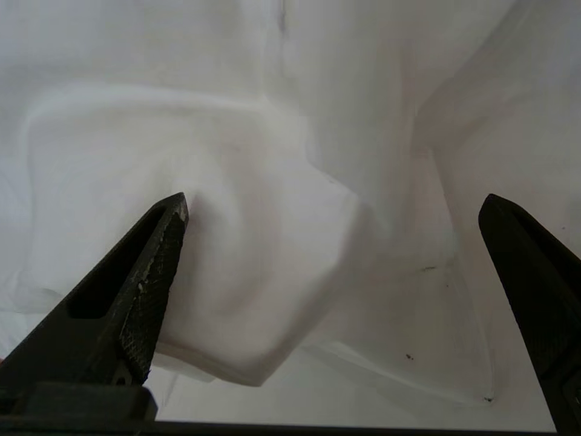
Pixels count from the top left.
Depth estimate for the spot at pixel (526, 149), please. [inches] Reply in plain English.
Looking through the camera, the spot at pixel (526, 149) is about 6.1 inches away.
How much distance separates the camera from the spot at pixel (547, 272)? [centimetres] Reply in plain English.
The depth of the spot at pixel (547, 272) is 8.7 centimetres.
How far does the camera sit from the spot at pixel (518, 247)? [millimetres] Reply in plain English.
Seen from the camera, the spot at pixel (518, 247) lies at a depth of 97 millimetres.
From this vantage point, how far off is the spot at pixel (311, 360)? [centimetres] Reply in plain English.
The distance between the lens and the spot at pixel (311, 360) is 16.5 centimetres.
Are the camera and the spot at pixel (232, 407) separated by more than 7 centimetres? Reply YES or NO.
YES.
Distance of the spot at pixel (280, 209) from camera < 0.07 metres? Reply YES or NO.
NO.
